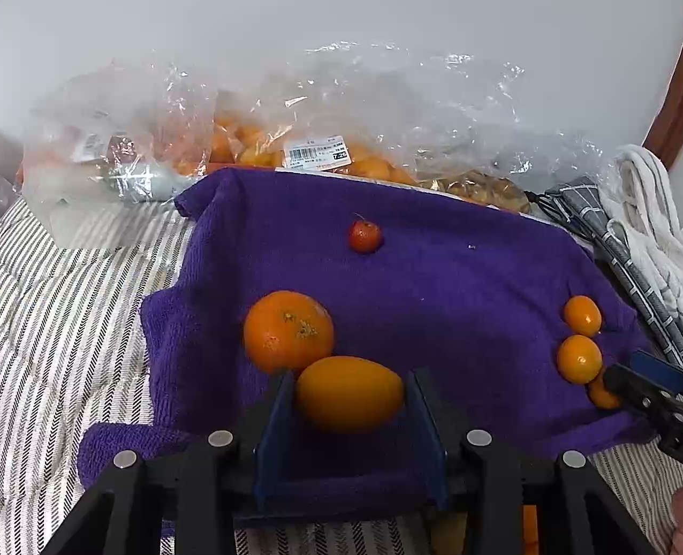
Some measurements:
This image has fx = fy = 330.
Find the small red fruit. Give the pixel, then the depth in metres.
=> (365, 236), 0.221 meters
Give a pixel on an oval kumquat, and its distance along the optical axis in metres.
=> (349, 397), 0.102 meters
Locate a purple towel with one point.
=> (462, 295)
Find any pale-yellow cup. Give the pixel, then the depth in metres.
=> no pale-yellow cup in this image
